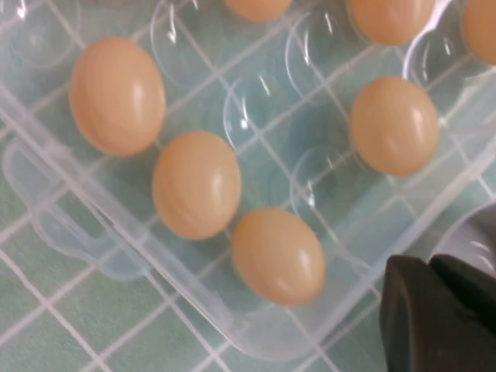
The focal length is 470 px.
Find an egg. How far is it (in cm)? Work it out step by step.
Position in the image: (118, 91)
Edge pixels: (118, 37), (118, 155)
Size in pixels = 155 - 37 = 118 px
Real size: about 5.4 cm
Depth = focal length * real size / size in pixels = 470 * 5.4 / 118 = 21.5 cm
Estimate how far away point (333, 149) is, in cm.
26.7
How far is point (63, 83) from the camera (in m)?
0.24
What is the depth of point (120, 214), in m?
0.25
